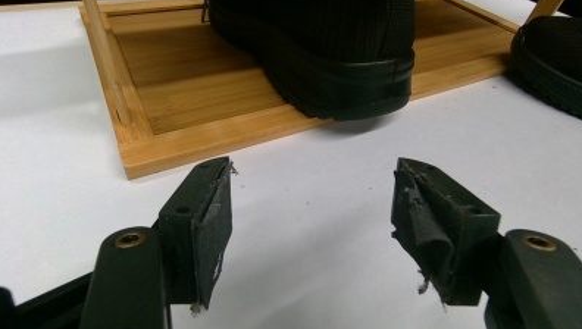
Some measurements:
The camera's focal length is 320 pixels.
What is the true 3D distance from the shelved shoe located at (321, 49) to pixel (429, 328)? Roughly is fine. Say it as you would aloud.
Sixteen centimetres

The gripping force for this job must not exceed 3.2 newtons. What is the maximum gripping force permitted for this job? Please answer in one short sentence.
The maximum permitted gripping force is 3.2 newtons.

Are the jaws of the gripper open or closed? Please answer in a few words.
They are open.

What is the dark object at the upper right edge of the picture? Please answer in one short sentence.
It is a black shoe.

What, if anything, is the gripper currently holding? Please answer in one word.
Nothing

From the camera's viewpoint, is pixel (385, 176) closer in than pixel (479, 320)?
No

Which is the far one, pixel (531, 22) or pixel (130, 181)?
Pixel (531, 22)

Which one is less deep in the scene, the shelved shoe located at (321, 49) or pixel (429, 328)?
Pixel (429, 328)

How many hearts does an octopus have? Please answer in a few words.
Three hearts

